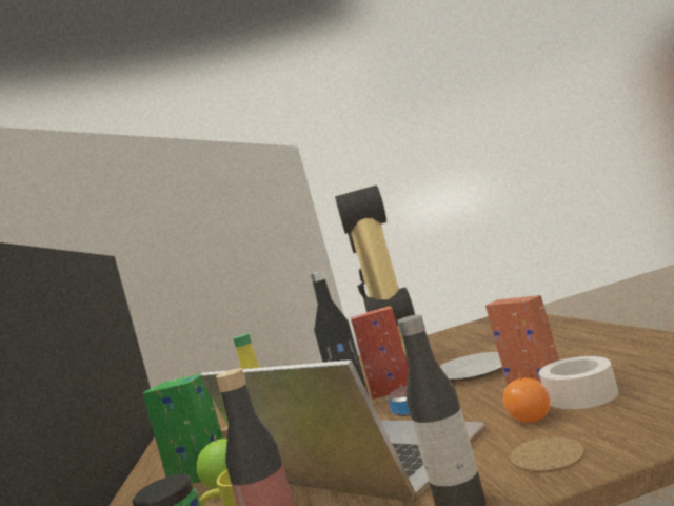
- Find the distance between the spot at pixel (467, 487) and the camera. Roughly is fine.
- The depth of the spot at pixel (467, 487) is 0.59 m.
- Checking: how far is the spot at pixel (523, 447) from my camera right now? Roughly is fine.
- The estimated depth of the spot at pixel (523, 447) from the camera is 0.72 m.
- What distance is there between the bottle at (438, 423) and the box at (521, 336)? Roughly is fine.
- The actual distance between the bottle at (438, 423) and the box at (521, 336) is close to 0.40 m.
- is the bottle at (438, 423) nearer to camera compared to the box at (521, 336)
- Yep
- How far is the spot at pixel (546, 411) from me, looking through this camera? Roughly is fine.
- The spot at pixel (546, 411) sits 0.78 m from the camera.
- Which would the camera see as farther away: the spot at pixel (448, 471) or the spot at pixel (103, 332)?
- Comparing the spot at pixel (448, 471) with the spot at pixel (103, 332), the object at greater depth is the spot at pixel (103, 332).
- I'd like to know how much farther the spot at pixel (66, 393) is than the spot at pixel (398, 468) from where the camera is. Roughly is fine.
- Relative to the spot at pixel (398, 468), the spot at pixel (66, 393) is further back by 0.33 m.
- How long would a straight line from the spot at pixel (523, 447) to the spot at pixel (467, 487) be? Roughly is fine.
- The direct distance between the spot at pixel (523, 447) and the spot at pixel (467, 487) works out to 0.16 m.
